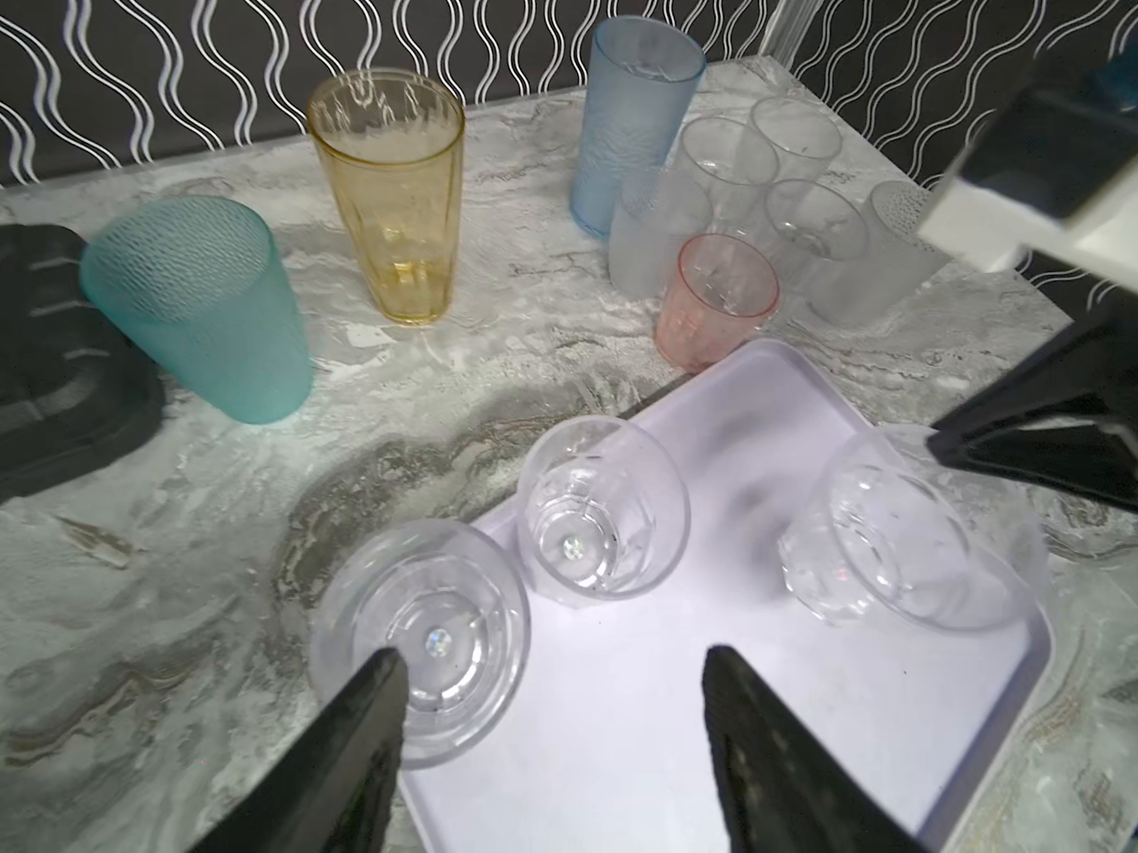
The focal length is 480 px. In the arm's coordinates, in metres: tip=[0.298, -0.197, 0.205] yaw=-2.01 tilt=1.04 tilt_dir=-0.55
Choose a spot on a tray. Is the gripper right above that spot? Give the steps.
Tray: at (590, 771)
Where the gripper would land: (499, 703)
Offset right in the picture ≈ 0.049 m
Offset up in the picture ≈ -0.028 m
Picture right, in the arm's axes = (cos(yaw), sin(yaw)) = (cos(-2.01), sin(-2.01)) = (-0.425, -0.905)
Picture up, in the arm's axes = (-sin(yaw), cos(yaw)) = (0.905, -0.425)
Move = offset right · picture right + offset up · picture up = 0.049 · (-0.425, -0.905) + (-0.028) · (0.905, -0.425) = (-0.046, -0.032) m
Goal = tip + move = (0.298, -0.197) + (-0.046, -0.032) = (0.252, -0.229) m
Length of the move = √((-0.046)² + (-0.032)²) = 0.056 m
Lined up (within 0.02 m)? 0.056 ≥ 0.02, so no
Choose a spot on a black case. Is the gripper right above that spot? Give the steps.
Black case: at (25, 395)
Where the gripper would land: (499, 703)
Offset right in the picture ≈ -0.239 m
Offset up in the picture ≈ 0.119 m
Picture right, in the arm's axes = (cos(yaw), sin(yaw)) = (cos(-2.01), sin(-2.01)) = (-0.425, -0.905)
Picture up, in the arm's axes = (-sin(yaw), cos(yaw)) = (0.905, -0.425)
Move = offset right · picture right + offset up · picture up = -0.239 · (-0.425, -0.905) + 0.119 · (0.905, -0.425) = (0.209, 0.166) m
Goal = tip + move = (0.298, -0.197) + (0.209, 0.166) = (0.507, -0.031) m
Length of the move = √(0.209² + 0.166²) = 0.267 m
Lined up (within 0.02 m)? 0.267 ≥ 0.02, so no
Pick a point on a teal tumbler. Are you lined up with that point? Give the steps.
Teal tumbler: at (182, 271)
Where the gripper would land: (499, 703)
Offset right in the picture ≈ -0.192 m
Offset up in the picture ≈ 0.193 m
Picture right, in the arm's axes = (cos(yaw), sin(yaw)) = (cos(-2.01), sin(-2.01)) = (-0.425, -0.905)
Picture up, in the arm's axes = (-sin(yaw), cos(yaw)) = (0.905, -0.425)
Move = offset right · picture right + offset up · picture up = -0.192 · (-0.425, -0.905) + 0.193 · (0.905, -0.425) = (0.256, 0.092) m
Goal = tip + move = (0.298, -0.197) + (0.256, 0.092) = (0.554, -0.105) m
Length of the move = √(0.256² + 0.092²) = 0.272 m
Lined up (within 0.02 m)? 0.272 ≥ 0.02, so no
